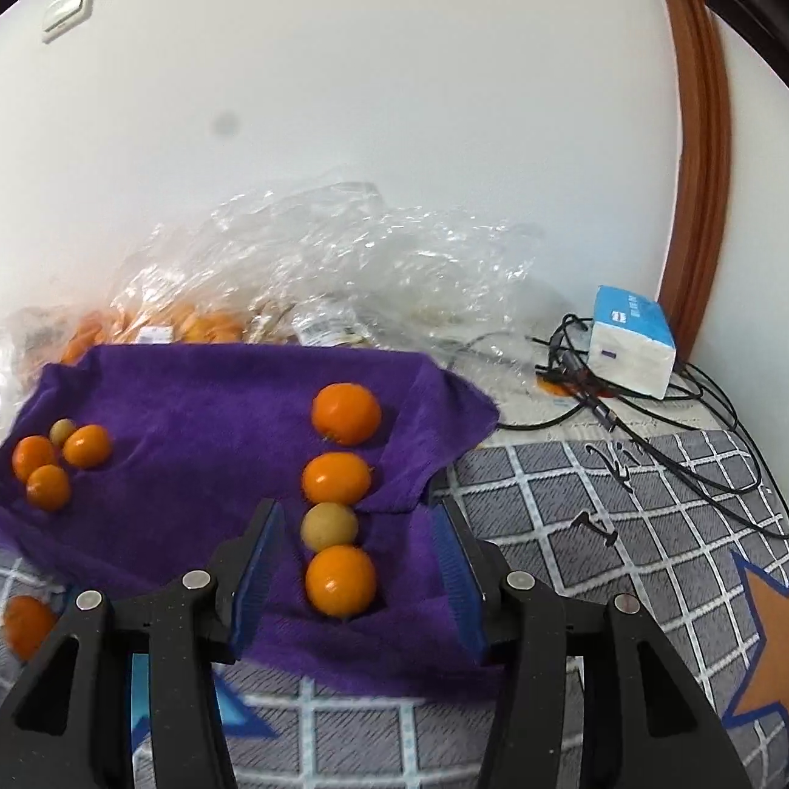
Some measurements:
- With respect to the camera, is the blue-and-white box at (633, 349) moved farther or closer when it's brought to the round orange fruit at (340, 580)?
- Closer.
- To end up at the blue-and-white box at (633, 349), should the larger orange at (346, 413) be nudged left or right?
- Right.
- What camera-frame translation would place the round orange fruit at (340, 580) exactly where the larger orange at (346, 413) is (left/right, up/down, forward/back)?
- Right: 1 millimetre, then up: 71 millimetres, then forward: 75 millimetres.
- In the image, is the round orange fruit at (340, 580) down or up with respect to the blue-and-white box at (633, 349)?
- Down.
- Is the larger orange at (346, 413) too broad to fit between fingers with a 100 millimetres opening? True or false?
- False.
